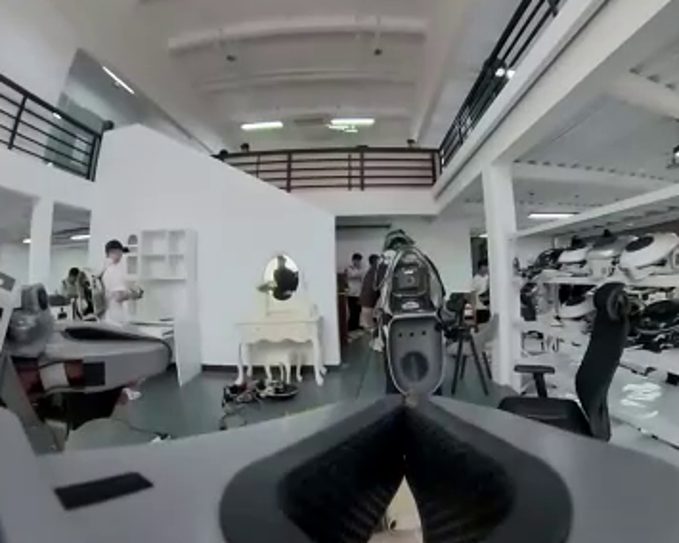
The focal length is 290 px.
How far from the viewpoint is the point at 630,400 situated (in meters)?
1.198

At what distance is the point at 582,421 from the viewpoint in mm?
980

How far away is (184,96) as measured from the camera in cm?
641.9

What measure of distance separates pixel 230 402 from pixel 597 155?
5023 millimetres

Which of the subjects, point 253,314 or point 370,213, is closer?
point 253,314

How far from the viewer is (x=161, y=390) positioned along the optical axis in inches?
121.50

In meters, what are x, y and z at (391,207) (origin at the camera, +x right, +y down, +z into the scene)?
(0.899, -1.146, 5.032)

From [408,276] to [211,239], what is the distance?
311.1 cm

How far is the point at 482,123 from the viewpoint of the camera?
7.969 feet

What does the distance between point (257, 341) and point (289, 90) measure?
246.00 inches

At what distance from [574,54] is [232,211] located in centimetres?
396.9

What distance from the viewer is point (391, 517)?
462 millimetres

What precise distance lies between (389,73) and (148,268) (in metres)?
6.189

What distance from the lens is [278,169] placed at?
18.007 feet

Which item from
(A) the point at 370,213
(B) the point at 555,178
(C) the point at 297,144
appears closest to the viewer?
(B) the point at 555,178

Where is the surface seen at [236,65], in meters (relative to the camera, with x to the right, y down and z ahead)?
(-2.555, -4.592, 5.787)

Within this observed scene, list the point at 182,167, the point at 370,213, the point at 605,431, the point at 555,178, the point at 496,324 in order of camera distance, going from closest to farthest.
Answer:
the point at 605,431, the point at 496,324, the point at 555,178, the point at 182,167, the point at 370,213

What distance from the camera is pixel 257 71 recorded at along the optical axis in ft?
19.712

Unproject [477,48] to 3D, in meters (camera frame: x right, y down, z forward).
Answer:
(2.183, -3.858, 3.785)

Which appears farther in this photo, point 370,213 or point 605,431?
point 370,213

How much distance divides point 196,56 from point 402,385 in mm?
7506

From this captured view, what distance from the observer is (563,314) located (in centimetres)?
179.8
